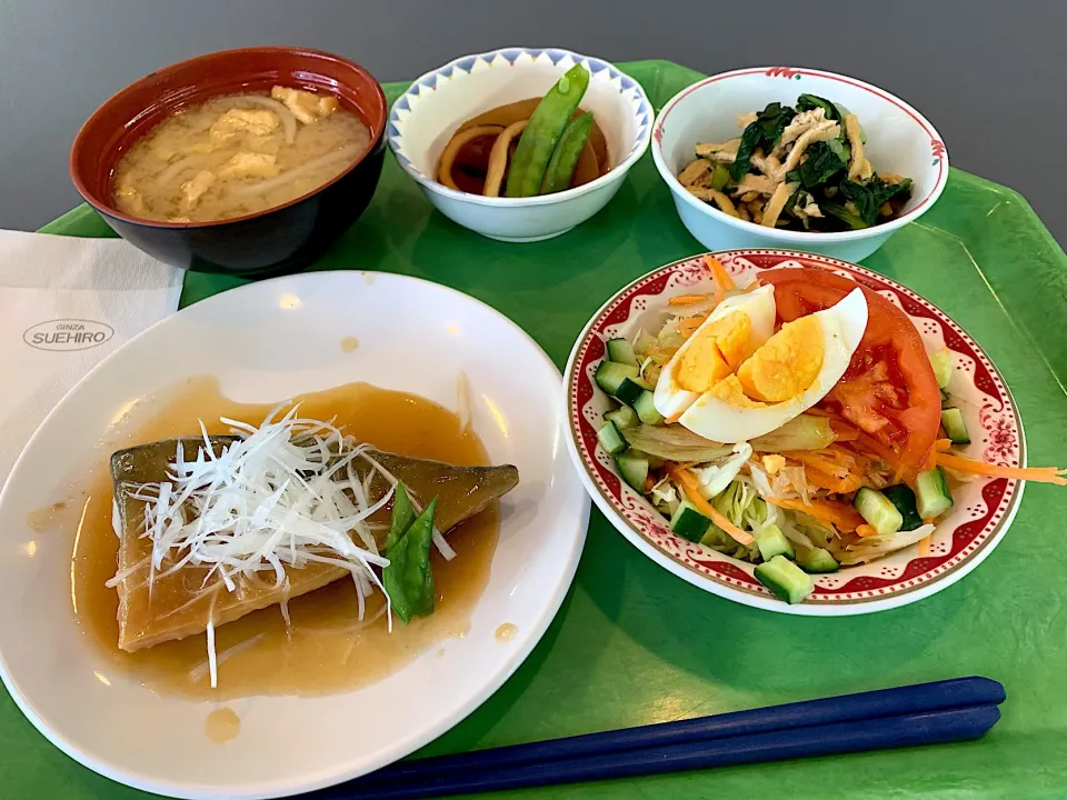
Planning a pinch grasp on the simmered mackerel fillet at (188, 589): how wide is it (inches)?
That'd be about 2.1 inches.

narrower than 11 inches, the floral patterned bowl at (848, 583)? Return a boolean.
true

Measure the straight-line distance from the shredded white leek at (265, 510) to the blue chopstick at (710, 726). (in inches)
I get 6.1 inches.

closer one? the red lacquer soup bowl at (250, 231) / the simmered mackerel fillet at (188, 589)
I'd say the simmered mackerel fillet.

Give your best guess for how wide the shredded white leek at (265, 510) is. (in inches)
3.6 inches wide.

